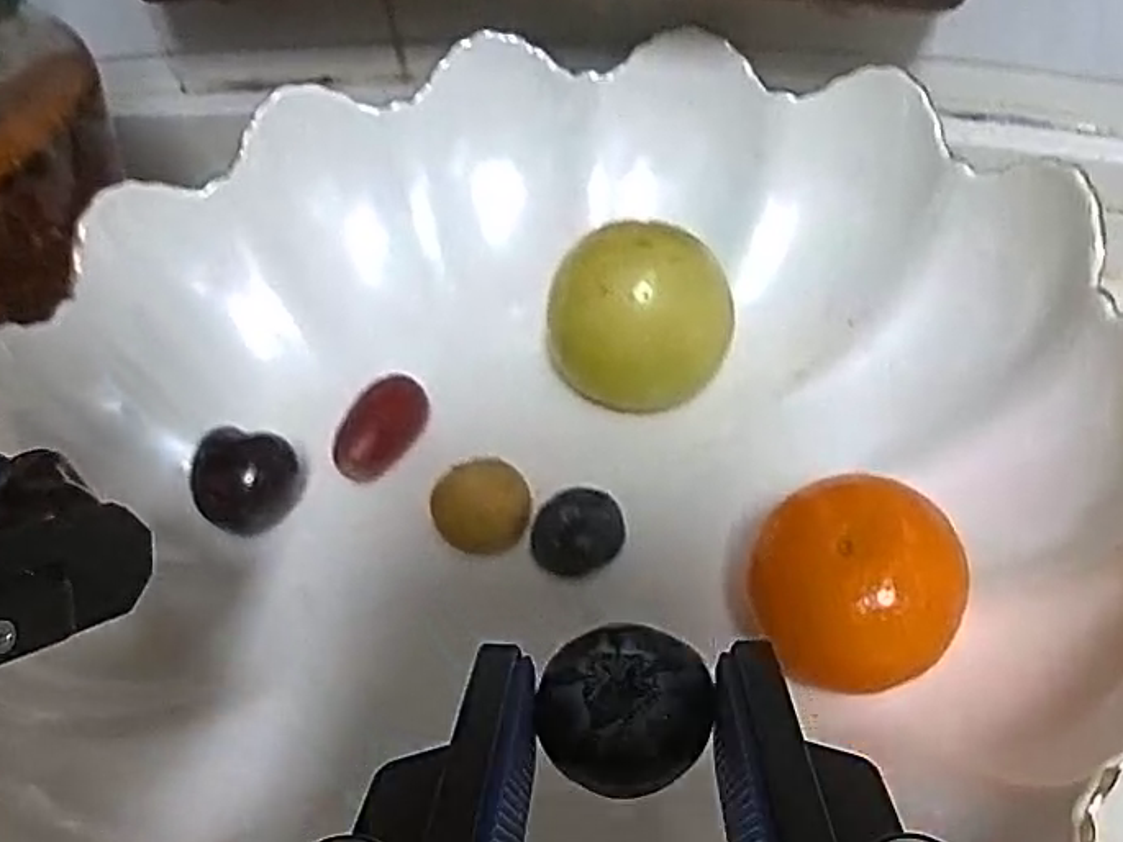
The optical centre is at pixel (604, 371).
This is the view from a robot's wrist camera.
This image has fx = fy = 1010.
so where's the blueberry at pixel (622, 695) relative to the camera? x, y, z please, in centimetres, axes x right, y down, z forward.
(0.0, 3.4, 11.4)

